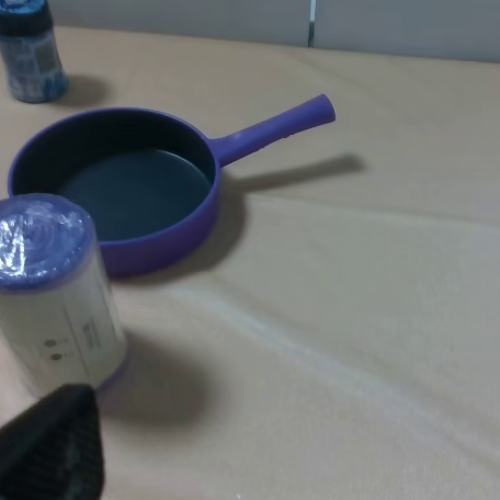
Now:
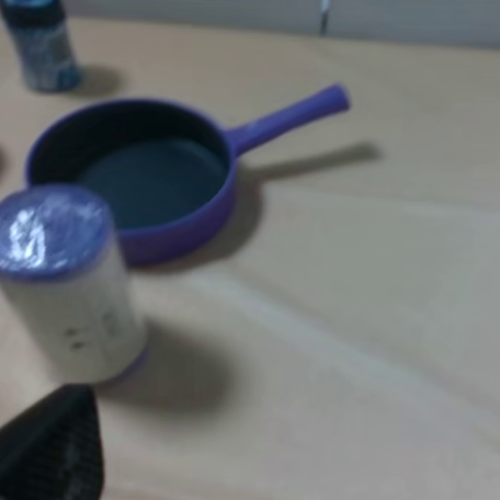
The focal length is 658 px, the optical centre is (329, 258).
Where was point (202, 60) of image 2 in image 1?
[188, 72]
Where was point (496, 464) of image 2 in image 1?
[477, 477]
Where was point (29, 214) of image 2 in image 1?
[10, 223]
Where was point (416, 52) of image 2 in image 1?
[401, 66]
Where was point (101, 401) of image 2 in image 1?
hidden
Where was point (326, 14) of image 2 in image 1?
[313, 25]
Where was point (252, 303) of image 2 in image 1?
[235, 314]
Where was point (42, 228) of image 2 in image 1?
[23, 238]
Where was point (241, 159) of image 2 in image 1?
[226, 170]
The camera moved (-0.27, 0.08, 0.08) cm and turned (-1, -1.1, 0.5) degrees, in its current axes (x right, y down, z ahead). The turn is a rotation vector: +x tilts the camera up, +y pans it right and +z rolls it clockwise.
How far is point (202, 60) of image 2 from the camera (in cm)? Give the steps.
Same point in image 1: (188, 72)
Lens distortion: small
Corrected for the turn = (188, 72) rotated by (1, 1.1, -0.5) degrees = (199, 61)
Parallax in x = 199 - 202 = -3 px, too small to triangulate
Depth: about 60.8 cm
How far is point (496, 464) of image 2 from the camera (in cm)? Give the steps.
Same point in image 1: (477, 477)
Lens distortion: small
Corrected for the turn = (477, 477) rotated by (1, 1.1, -0.5) degrees = (491, 464)
Parallax in x = 491 - 496 = -5 px, too small to triangulate
Depth: about 37.5 cm
